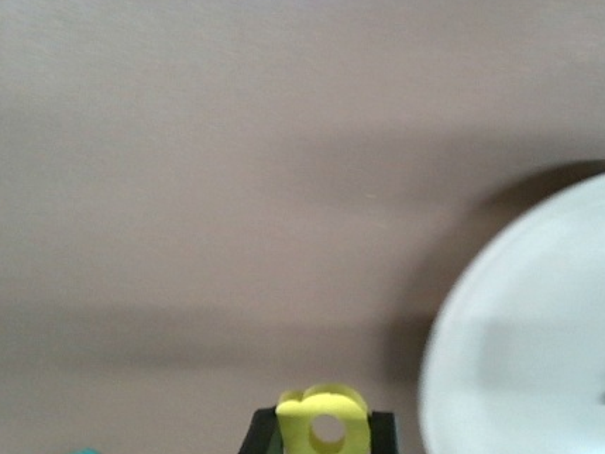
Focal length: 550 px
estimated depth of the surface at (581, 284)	22.8 cm.
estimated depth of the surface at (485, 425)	24.6 cm.
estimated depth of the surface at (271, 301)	24.7 cm.
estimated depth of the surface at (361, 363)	25.1 cm.
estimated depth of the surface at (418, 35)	21.4 cm.
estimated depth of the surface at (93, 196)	24.0 cm.
